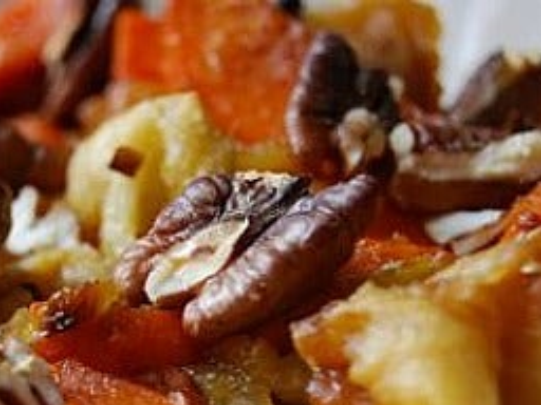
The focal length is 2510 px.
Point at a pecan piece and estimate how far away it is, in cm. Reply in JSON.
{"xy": [284, 260], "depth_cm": 31.5}
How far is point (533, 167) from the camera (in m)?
0.357
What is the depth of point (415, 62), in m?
0.410
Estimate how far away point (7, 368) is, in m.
0.304
